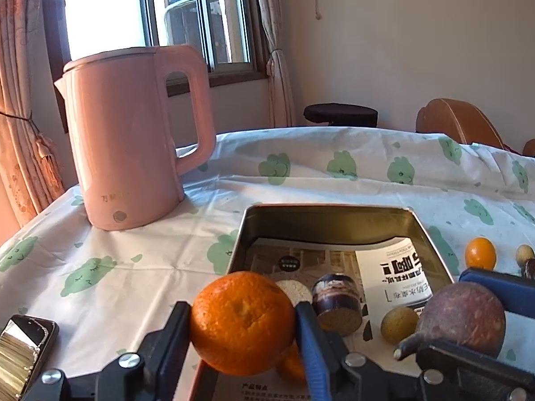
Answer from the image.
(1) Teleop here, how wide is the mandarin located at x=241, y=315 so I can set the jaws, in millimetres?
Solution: 42 mm
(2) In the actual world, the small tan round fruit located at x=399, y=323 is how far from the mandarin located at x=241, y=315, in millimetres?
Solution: 112 mm
